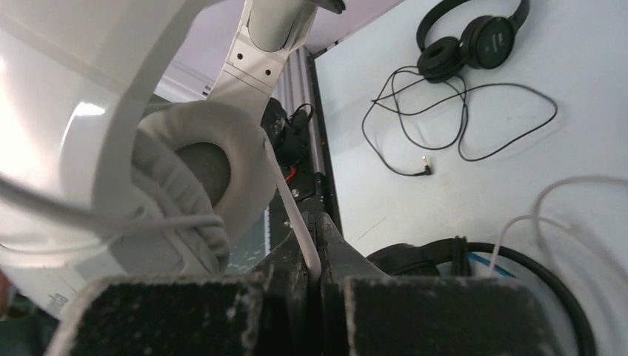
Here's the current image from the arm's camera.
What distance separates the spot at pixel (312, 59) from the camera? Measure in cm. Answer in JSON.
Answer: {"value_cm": 75.0}
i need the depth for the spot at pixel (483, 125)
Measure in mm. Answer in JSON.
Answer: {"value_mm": 427}
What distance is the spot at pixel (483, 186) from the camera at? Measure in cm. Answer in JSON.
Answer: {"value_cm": 39.7}
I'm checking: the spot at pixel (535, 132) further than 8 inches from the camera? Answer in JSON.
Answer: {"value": true}
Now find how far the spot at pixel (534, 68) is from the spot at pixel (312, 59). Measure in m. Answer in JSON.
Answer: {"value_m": 0.467}
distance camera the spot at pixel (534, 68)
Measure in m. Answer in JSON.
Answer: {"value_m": 0.418}
